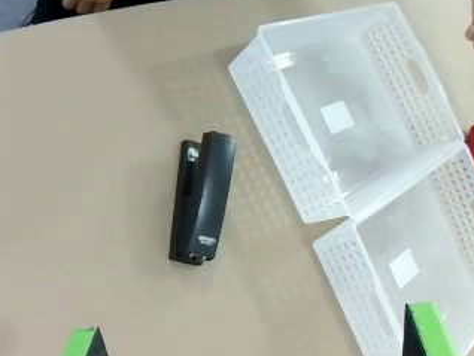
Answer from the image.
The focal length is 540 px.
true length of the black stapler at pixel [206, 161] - 118 mm
